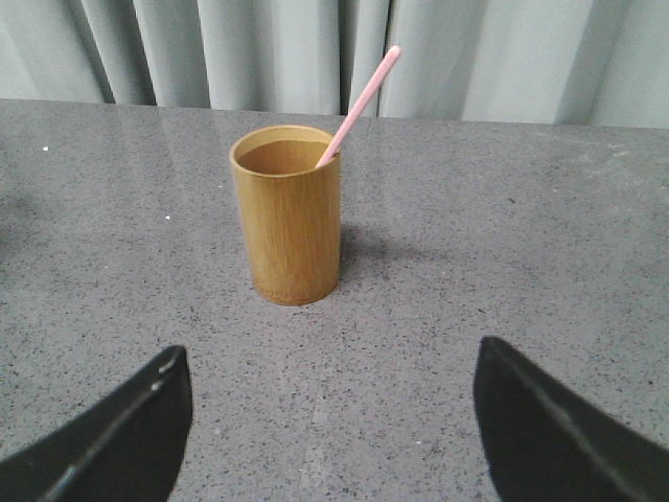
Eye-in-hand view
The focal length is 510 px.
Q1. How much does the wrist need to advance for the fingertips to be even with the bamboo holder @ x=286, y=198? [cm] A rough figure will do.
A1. 25

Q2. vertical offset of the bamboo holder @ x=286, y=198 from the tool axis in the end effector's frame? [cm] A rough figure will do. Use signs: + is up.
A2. -3

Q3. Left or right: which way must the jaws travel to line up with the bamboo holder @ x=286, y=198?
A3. left

